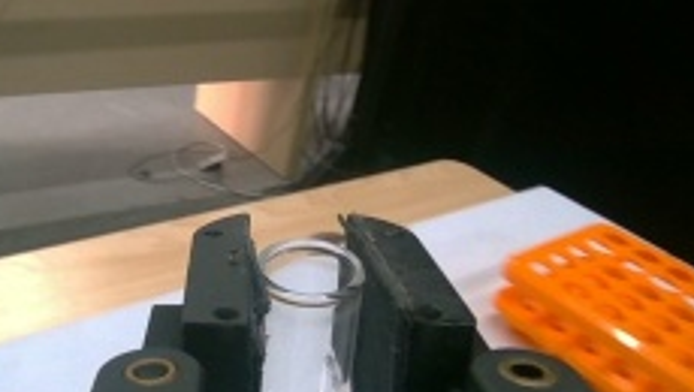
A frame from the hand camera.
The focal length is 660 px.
In camera coordinates, point [692, 182] has a depth of 120 cm.
The camera is separated from point [200, 149] by 215 cm.
The range from the camera to point [324, 164] is 169 cm.
Point [463, 390] lies at roughly 8 cm from the camera.
Of point [559, 149] and point [426, 94], the one sitting further away is point [426, 94].
Relative to the camera, point [37, 67] sits at a depth of 144 cm.
